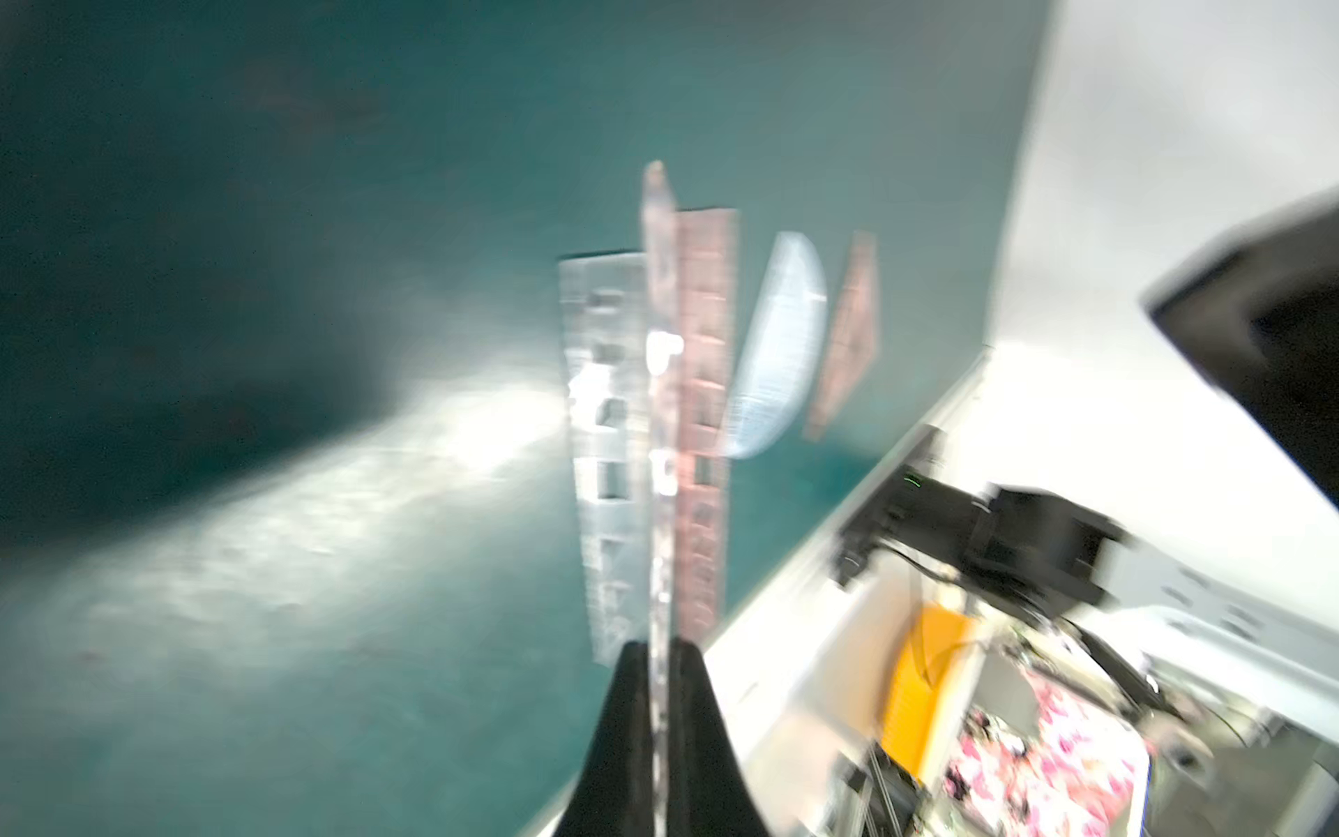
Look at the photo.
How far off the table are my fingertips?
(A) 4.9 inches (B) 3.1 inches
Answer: (B) 3.1 inches
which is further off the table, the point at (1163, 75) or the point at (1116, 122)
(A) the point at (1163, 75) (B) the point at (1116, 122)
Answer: (A) the point at (1163, 75)
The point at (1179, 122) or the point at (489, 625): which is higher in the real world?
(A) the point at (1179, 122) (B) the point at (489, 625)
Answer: (A) the point at (1179, 122)
